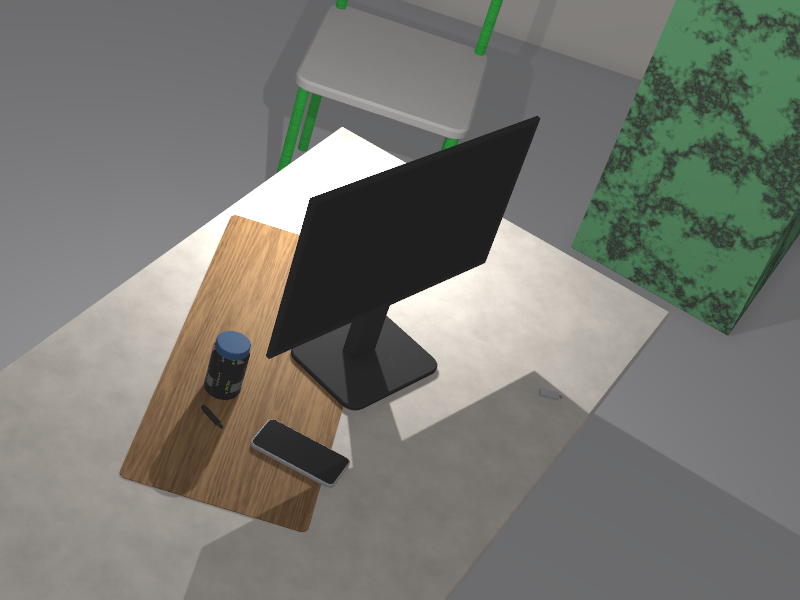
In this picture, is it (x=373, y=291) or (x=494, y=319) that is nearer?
(x=373, y=291)

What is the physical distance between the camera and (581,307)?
2886 millimetres

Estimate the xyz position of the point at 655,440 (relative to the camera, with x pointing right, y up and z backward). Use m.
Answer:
(0.622, -0.342, -3.731)

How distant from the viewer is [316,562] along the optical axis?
2.254 m

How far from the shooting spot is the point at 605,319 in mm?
2877

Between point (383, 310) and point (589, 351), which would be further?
point (589, 351)

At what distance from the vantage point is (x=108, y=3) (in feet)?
15.027

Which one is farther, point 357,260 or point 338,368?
point 338,368

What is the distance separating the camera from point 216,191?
13.205 ft

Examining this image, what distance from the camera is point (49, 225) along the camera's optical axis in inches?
147.61

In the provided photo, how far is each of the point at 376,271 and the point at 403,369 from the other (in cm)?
24.2

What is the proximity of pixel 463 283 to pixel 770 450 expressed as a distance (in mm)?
1321

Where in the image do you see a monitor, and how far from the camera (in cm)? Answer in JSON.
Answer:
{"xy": [391, 261], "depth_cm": 244.8}

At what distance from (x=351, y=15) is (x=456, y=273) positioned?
1.511m

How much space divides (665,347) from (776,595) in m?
0.805

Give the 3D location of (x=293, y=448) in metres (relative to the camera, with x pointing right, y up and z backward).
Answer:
(-0.167, -0.233, -2.402)

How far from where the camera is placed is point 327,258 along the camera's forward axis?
2.300 metres

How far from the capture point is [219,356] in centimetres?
239.9
